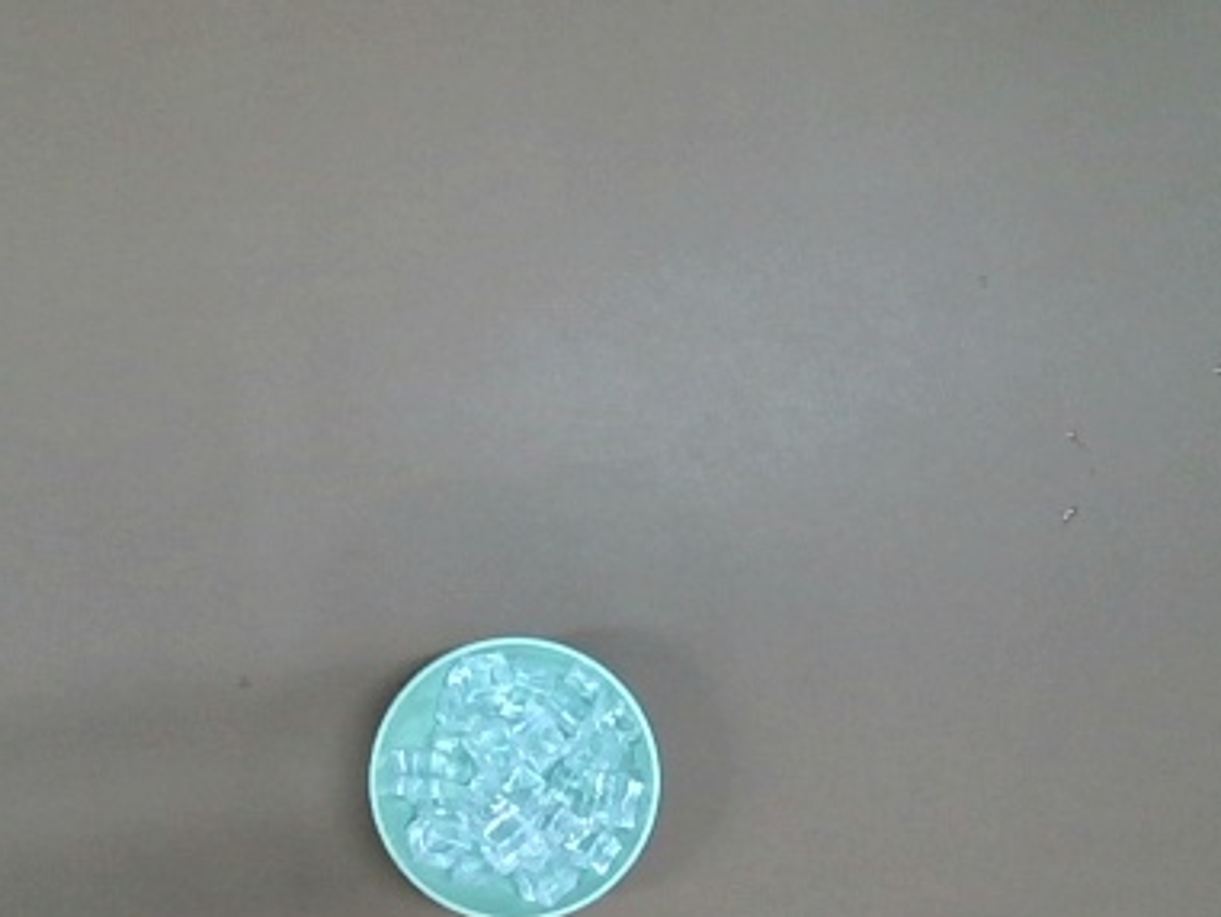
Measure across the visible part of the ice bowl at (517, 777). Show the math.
Actual span ≈ 13.5 cm
Edges: (370, 782), (661, 782)
Span in the image = 661 - 370 = 291 px
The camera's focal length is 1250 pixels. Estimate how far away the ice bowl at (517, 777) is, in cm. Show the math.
Depth = focal length · actual span / span in the image = 1250 · 13.5 / 291 = 58.0 cm
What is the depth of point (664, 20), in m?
0.594
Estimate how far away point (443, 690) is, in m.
0.579
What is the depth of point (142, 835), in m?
0.624
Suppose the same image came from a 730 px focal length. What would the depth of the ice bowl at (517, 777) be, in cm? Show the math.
Depth = focal length · actual span / span in the image = 730 · 13.5 / 291 = 33.9 cm
